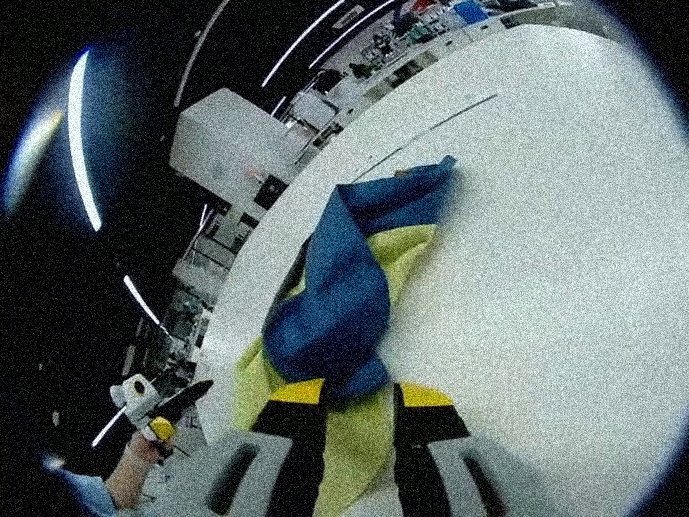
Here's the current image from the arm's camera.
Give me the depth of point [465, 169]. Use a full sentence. The distance from the camera to point [465, 169] comes out to 17.6 cm.
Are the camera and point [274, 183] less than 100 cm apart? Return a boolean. false
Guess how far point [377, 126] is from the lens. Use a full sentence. Point [377, 126] appears at a camera distance of 46.1 cm.
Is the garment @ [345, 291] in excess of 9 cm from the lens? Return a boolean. true
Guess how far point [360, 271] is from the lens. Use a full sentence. The distance from the camera to point [360, 271] is 15.2 cm.
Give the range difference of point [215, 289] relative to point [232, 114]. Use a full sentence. Relative to point [232, 114], point [215, 289] is further back by 306.2 cm.
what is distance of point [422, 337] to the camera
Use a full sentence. Relative to the camera, point [422, 337] sits at a depth of 13.8 cm.
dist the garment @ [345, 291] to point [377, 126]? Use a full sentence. The direct distance between the garment @ [345, 291] and point [377, 126] works out to 48.6 cm.
